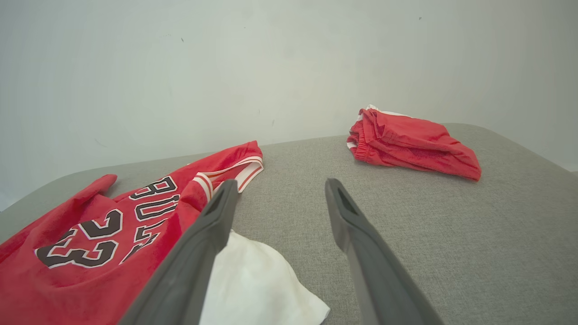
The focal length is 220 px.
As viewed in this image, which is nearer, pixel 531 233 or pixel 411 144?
pixel 531 233

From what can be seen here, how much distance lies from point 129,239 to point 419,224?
32.2 centimetres

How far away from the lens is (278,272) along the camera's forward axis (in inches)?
7.48

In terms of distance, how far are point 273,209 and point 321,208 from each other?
57 millimetres

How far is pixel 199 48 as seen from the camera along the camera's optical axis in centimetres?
53.6

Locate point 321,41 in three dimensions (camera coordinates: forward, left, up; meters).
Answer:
(0.516, -0.073, 0.279)

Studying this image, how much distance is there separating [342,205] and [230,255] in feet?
0.449

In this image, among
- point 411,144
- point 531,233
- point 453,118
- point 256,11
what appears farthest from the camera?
point 453,118

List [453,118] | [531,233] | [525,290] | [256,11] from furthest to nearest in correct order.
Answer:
[453,118]
[256,11]
[531,233]
[525,290]

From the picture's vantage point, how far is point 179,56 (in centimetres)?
54.6

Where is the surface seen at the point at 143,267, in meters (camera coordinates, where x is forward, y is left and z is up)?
(0.197, 0.133, -0.096)

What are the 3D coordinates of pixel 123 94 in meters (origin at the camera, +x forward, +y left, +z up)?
(0.598, 0.458, 0.183)

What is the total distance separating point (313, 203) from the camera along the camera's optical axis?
0.879 feet

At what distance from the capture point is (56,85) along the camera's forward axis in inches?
23.53

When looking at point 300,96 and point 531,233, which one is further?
point 300,96

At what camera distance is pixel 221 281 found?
0.175 metres

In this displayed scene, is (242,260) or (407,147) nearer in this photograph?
(242,260)

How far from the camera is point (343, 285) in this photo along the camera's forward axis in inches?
7.24

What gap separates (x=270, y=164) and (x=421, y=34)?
1.509 feet

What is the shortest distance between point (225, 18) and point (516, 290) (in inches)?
25.01

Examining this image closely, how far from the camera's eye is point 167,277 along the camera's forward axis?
60mm

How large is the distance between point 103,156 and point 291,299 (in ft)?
2.637

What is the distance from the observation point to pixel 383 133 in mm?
289
